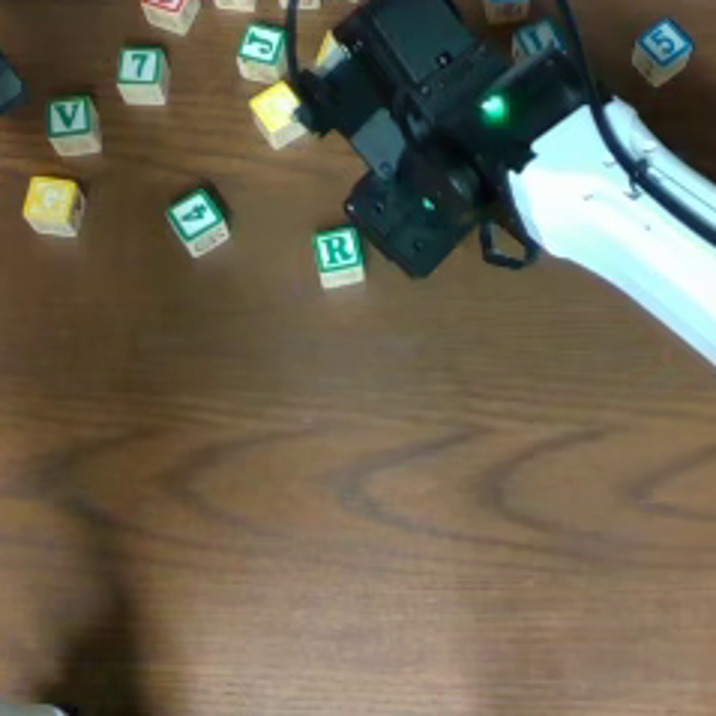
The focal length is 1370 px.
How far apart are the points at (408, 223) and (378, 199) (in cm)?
2.2
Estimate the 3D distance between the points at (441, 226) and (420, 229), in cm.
2.2
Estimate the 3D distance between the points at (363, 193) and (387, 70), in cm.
10.7
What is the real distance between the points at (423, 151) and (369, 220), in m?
0.067
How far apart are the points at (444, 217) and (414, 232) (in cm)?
4.2
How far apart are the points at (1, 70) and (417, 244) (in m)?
0.247
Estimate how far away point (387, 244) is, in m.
0.786
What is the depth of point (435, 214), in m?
0.757
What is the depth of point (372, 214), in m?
0.786
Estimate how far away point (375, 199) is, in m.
0.788
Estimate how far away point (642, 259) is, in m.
0.556
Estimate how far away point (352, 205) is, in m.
0.783
